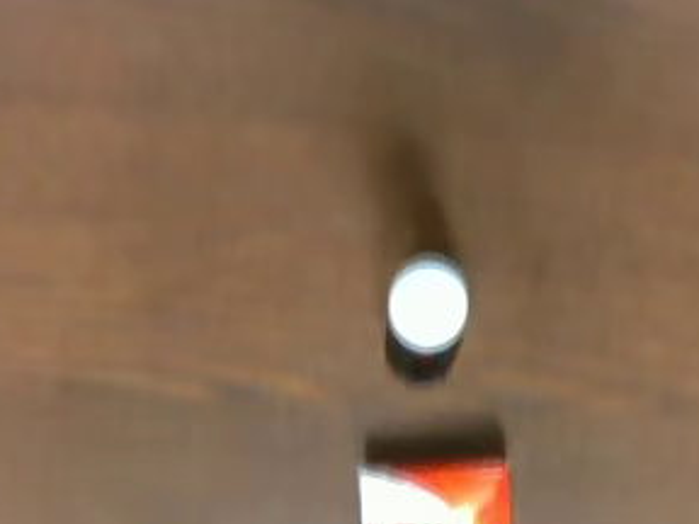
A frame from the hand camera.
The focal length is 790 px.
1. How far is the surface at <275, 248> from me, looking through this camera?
It's 41.8 centimetres away.
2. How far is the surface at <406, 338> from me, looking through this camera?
It's 29.0 centimetres away.
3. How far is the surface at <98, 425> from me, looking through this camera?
It's 40.6 centimetres away.
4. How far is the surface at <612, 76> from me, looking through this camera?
It's 42.3 centimetres away.
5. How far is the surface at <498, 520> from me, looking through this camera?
It's 34.2 centimetres away.
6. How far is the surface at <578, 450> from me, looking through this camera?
It's 38.0 centimetres away.
